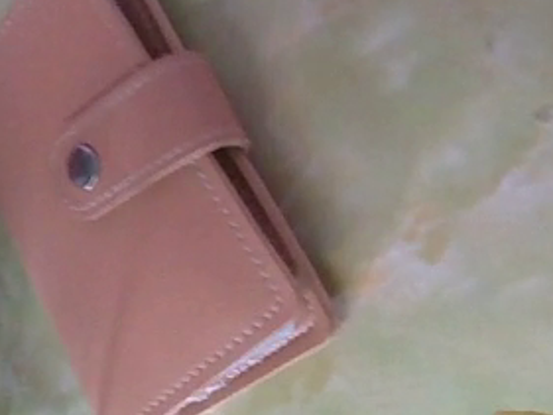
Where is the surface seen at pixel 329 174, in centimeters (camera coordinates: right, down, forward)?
(1.0, -0.7, 15.6)

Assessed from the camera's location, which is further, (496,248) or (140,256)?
(140,256)

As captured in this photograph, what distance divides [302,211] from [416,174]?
0.027 meters

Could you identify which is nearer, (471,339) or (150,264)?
(471,339)

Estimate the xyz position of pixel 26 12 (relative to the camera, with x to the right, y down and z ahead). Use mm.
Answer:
(-61, -48, 180)

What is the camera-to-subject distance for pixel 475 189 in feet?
0.454

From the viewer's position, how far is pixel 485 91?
134 millimetres

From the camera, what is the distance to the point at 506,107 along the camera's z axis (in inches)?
5.22

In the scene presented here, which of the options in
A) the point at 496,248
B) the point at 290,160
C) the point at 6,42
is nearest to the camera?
the point at 496,248

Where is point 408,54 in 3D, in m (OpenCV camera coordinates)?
(0.024, -0.028, 0.141)

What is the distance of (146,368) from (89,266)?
0.089 ft

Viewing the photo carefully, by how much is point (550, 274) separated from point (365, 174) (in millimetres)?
37

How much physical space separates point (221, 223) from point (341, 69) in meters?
0.038

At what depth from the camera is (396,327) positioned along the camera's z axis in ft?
0.500

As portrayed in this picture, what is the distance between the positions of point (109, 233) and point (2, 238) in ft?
0.248

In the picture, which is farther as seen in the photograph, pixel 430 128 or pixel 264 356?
pixel 264 356

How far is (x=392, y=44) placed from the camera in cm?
14.3

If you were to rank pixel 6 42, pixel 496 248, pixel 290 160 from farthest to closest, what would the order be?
pixel 6 42, pixel 290 160, pixel 496 248

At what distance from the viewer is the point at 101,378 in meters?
0.181

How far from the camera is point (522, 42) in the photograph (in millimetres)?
129

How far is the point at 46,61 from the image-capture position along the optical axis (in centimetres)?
17.7

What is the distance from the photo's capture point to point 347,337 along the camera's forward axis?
159 mm

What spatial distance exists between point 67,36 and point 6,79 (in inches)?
1.07
